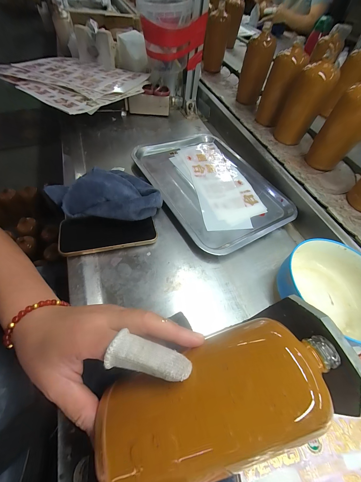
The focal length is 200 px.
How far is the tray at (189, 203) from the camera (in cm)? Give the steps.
Opposite edges: (132, 153), (296, 216)
True size ≈ 41.0 cm
Apparent size = sqrt((296 - 132)^2 + (216 - 153)^2) = 176 px
Depth = focal length * true size / apparent size = 200 * 41.0 / 176 = 46.6 cm
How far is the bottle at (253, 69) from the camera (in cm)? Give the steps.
Opposite edges: (268, 21), (245, 105)
True size ≈ 28.9 cm
Apparent size = sqrt((268 - 245)^2 + (105 - 21)^2) = 87 px
Depth = focal length * true size / apparent size = 200 * 28.9 / 87 = 66.4 cm
